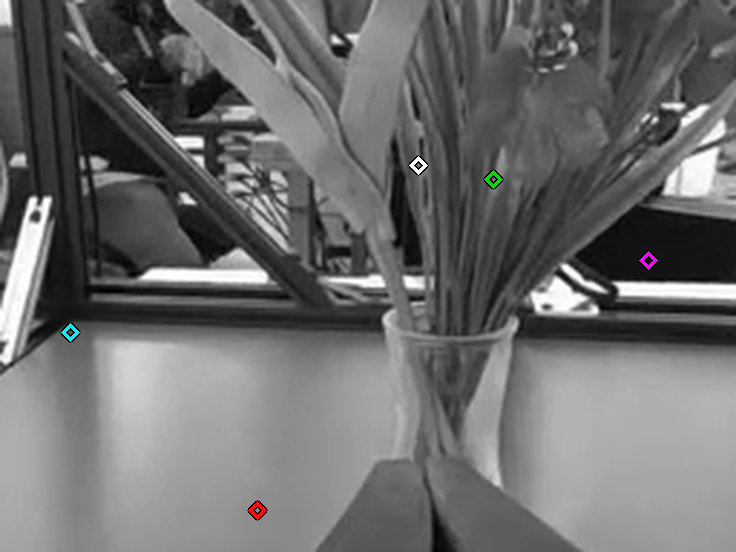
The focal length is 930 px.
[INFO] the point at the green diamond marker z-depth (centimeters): 28
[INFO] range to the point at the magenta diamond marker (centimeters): 260
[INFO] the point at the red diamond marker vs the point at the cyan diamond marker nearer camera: point at the red diamond marker
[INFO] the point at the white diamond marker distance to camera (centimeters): 29
